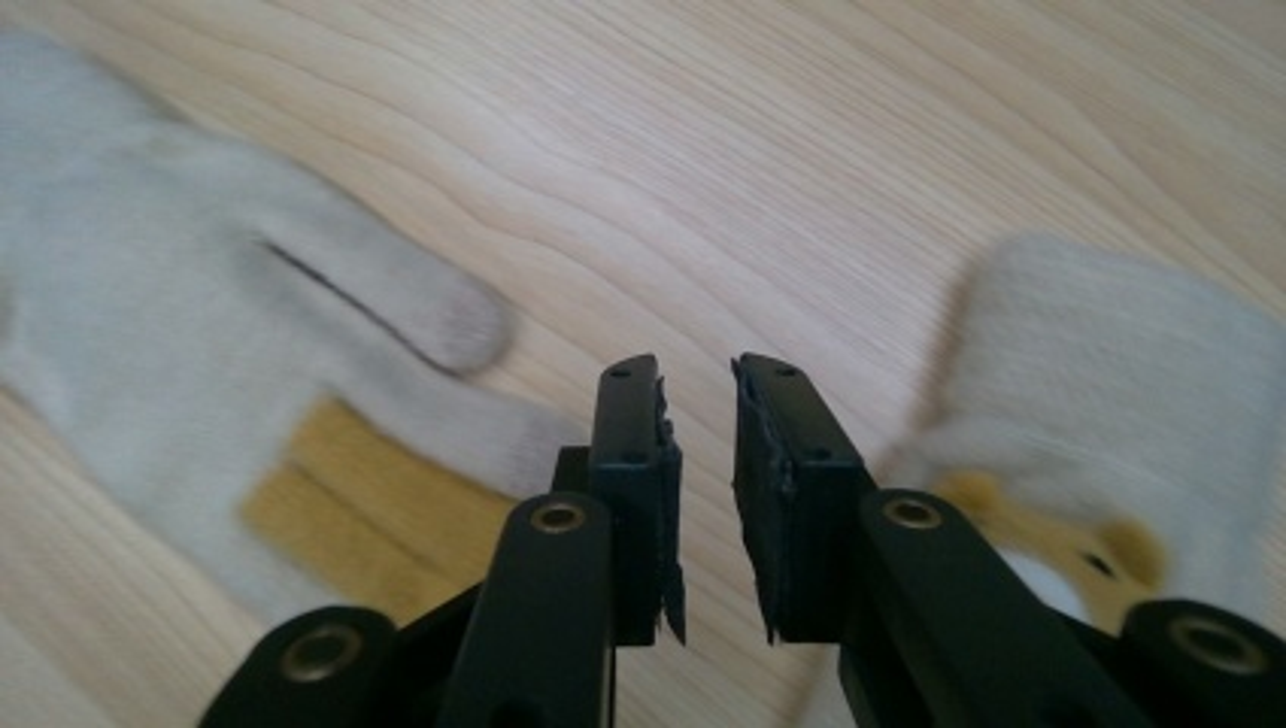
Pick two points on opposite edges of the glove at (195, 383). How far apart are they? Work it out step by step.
Physical span ≈ 9.3 cm
Endpoints: (119, 501), (324, 185)
Apparent span = √((324 - 119)² + (501 - 185)²) = 377 px
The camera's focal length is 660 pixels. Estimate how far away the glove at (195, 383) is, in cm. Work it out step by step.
Depth = focal length · physical span / apparent span = 660 · 9.3 / 377 = 16.3 cm
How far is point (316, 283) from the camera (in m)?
0.158
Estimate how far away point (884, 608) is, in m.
0.063
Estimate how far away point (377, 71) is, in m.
0.191
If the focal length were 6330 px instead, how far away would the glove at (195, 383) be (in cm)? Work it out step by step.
Depth = focal length · physical span / apparent span = 6330 · 9.3 / 377 = 156.2 cm
